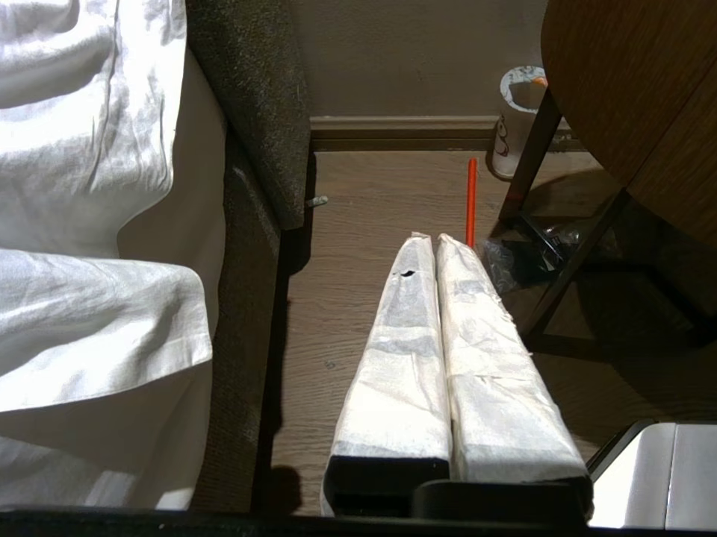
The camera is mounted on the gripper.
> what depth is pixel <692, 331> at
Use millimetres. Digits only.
693
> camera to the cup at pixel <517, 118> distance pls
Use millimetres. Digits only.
736
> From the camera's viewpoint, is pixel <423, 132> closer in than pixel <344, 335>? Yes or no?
no
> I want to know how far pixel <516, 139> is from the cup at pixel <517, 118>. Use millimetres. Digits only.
48
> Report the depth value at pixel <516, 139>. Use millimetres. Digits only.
778
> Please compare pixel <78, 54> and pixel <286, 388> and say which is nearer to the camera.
pixel <78, 54>
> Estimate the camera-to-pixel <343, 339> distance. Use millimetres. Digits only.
759
